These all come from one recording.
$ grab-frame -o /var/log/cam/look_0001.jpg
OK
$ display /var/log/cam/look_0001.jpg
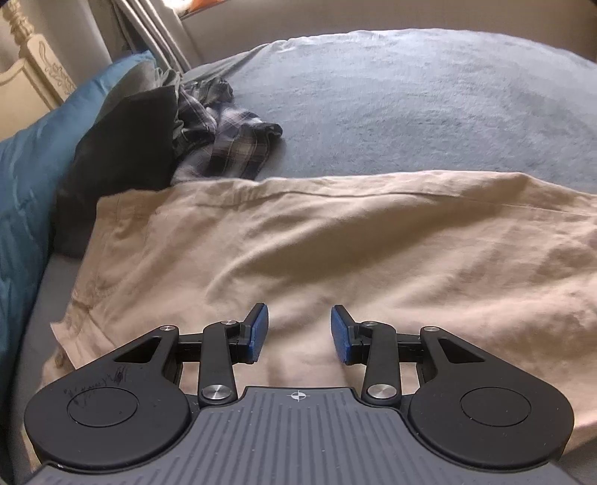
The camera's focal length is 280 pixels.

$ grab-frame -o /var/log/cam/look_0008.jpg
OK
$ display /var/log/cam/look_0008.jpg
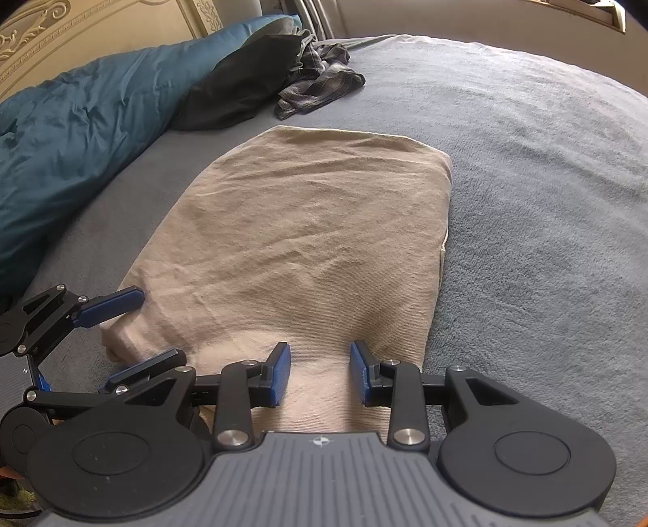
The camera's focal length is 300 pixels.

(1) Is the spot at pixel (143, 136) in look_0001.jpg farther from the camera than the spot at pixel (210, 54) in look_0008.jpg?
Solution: Nope
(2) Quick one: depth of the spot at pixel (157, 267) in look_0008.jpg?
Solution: 0.213 metres
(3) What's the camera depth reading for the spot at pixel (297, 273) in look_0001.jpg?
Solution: 0.198 metres
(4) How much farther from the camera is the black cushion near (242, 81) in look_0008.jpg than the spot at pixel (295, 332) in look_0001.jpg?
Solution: 0.266 metres
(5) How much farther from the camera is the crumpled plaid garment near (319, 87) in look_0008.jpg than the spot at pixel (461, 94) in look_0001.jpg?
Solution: 0.142 metres
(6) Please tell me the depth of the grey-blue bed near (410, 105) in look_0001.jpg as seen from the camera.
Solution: 0.278 metres
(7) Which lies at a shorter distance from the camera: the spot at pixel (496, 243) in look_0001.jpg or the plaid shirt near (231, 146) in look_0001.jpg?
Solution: The spot at pixel (496, 243) in look_0001.jpg
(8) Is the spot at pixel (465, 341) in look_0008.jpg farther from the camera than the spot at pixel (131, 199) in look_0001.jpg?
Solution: Nope
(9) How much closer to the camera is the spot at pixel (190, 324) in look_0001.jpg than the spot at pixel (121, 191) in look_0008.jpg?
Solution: 0.235 metres
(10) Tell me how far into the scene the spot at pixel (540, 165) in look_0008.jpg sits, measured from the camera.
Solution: 0.221 metres
